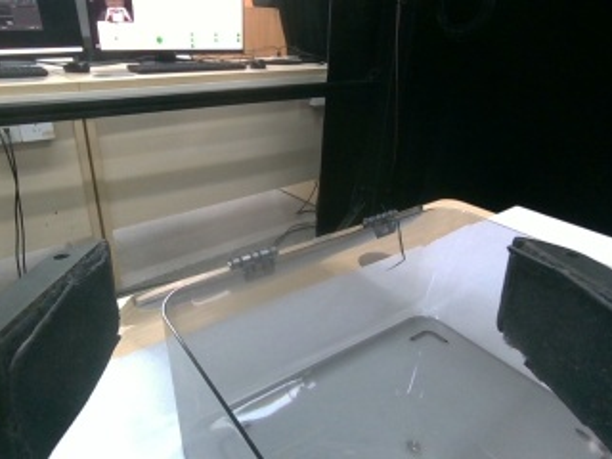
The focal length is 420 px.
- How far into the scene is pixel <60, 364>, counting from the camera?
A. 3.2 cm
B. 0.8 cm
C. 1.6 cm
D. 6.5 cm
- D
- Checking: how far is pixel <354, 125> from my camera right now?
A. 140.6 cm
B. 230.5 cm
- A
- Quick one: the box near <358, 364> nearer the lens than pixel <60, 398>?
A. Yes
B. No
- B
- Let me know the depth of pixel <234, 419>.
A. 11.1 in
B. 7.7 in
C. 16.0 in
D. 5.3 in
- D
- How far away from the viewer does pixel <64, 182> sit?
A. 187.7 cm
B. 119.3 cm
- B
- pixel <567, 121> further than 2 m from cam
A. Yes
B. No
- B
